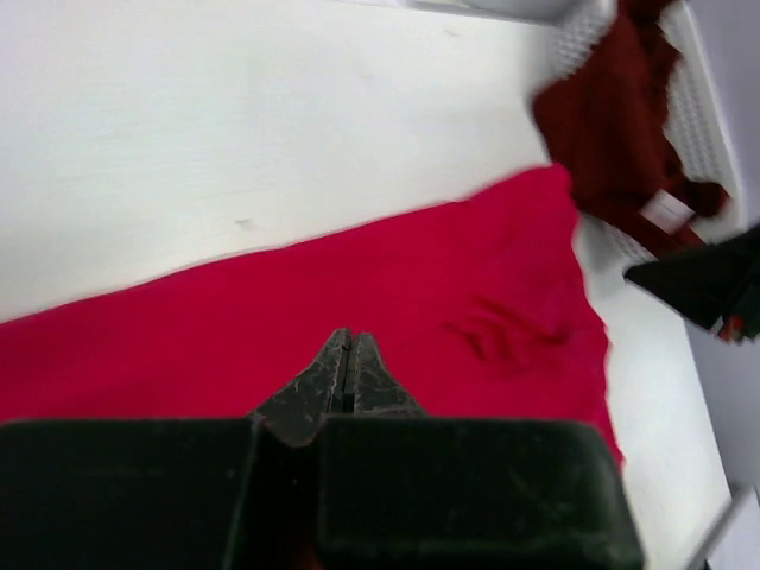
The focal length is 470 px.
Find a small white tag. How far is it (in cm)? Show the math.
Pixel: (665, 211)
Endpoints: (652, 198), (680, 226)
Apparent size = √((680 − 652)² + (226 − 198)²) = 40 px
Actual size ≈ 4.0 cm
Depth = focal length × actual size ÷ apparent size = 470 × 4.0 ÷ 40 = 47.0 cm
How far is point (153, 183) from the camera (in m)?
0.289
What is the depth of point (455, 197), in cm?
43.5
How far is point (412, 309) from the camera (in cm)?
38.2
